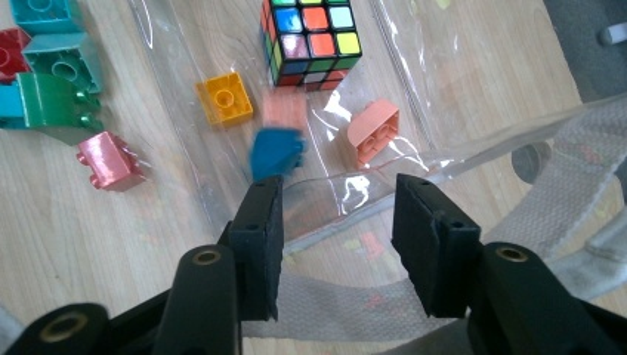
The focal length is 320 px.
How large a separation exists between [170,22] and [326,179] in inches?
6.68

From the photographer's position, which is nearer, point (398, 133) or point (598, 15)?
point (398, 133)

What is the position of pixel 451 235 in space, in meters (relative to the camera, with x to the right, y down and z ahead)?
(0.030, 0.013, 0.069)

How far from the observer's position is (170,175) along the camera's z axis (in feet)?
0.766

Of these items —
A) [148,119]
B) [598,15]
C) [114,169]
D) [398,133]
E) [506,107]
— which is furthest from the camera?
[598,15]

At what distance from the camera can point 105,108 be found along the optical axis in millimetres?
228

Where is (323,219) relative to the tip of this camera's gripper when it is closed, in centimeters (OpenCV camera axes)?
(-0.1, 2.6, 14.0)

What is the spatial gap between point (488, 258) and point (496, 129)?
280 mm

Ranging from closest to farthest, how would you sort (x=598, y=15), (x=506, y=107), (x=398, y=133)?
1. (x=398, y=133)
2. (x=506, y=107)
3. (x=598, y=15)

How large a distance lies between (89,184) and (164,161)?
0.167ft

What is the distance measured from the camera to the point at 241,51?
255 millimetres

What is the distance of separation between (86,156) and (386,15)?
0.260 m

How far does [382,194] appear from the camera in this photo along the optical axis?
266mm

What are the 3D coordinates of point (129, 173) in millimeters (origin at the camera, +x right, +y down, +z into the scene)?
(-115, -2, 201)

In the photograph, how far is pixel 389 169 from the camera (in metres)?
0.271

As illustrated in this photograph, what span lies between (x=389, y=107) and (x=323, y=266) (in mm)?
132

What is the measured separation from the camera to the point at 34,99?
0.587 feet

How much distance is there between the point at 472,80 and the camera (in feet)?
0.989

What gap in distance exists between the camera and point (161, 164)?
0.764 feet

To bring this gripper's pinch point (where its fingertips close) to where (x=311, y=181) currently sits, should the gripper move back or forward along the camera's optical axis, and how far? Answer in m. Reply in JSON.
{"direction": "forward", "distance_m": 0.143}

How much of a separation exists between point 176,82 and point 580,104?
388 millimetres

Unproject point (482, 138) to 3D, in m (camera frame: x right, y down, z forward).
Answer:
(0.156, -0.036, 0.295)

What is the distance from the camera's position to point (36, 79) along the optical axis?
181 millimetres

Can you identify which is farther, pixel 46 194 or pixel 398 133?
pixel 398 133

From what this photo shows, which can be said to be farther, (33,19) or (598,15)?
(598,15)

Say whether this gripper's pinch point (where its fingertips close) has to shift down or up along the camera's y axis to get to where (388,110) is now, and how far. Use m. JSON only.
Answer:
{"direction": "up", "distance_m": 0.057}

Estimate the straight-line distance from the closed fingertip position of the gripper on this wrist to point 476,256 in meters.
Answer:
0.051
